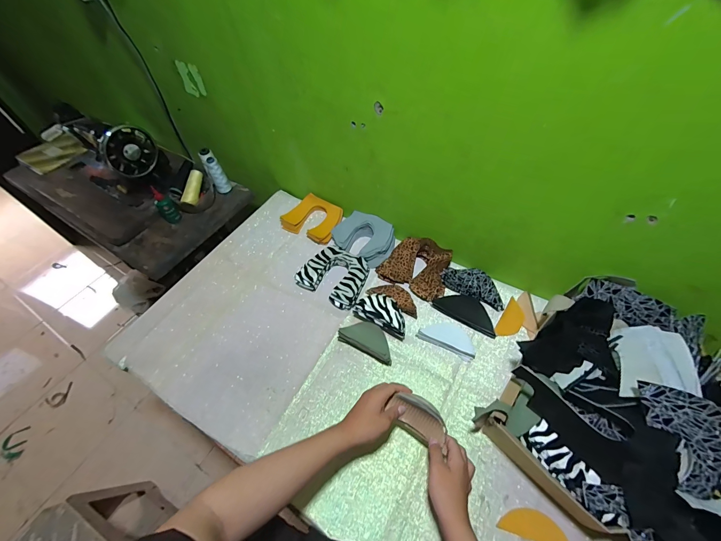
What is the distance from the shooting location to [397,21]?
1.518 feet

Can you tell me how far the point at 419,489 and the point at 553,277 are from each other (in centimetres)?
47.4

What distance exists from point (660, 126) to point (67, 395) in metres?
2.007

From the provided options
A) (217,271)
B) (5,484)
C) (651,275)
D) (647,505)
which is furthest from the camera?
(5,484)

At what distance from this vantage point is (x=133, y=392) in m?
1.340

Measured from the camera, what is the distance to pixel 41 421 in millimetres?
1274

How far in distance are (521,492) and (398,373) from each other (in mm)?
269

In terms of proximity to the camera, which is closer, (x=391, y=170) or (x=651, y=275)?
(x=651, y=275)

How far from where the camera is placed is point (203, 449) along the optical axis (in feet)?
4.056

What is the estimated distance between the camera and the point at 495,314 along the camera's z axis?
69.4 cm

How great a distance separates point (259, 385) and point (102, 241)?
0.677m

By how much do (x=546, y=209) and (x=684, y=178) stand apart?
17.5 centimetres

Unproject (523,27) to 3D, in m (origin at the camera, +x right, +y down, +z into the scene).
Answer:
(0.208, -0.310, 0.398)

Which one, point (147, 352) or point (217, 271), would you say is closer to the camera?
point (147, 352)

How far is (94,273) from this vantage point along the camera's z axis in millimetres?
1953

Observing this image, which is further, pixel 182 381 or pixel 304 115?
pixel 304 115

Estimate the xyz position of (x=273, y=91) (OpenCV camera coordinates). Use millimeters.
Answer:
(-196, -405, 705)

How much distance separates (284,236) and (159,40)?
572 mm

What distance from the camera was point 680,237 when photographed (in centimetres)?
46.1

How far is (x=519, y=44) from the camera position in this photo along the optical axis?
16.36 inches

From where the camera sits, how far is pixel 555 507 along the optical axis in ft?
1.608

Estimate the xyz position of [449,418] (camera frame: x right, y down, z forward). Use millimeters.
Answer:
(166, 274, 579)

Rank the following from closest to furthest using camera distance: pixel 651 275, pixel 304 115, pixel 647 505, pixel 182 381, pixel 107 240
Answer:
pixel 647 505 → pixel 651 275 → pixel 182 381 → pixel 304 115 → pixel 107 240
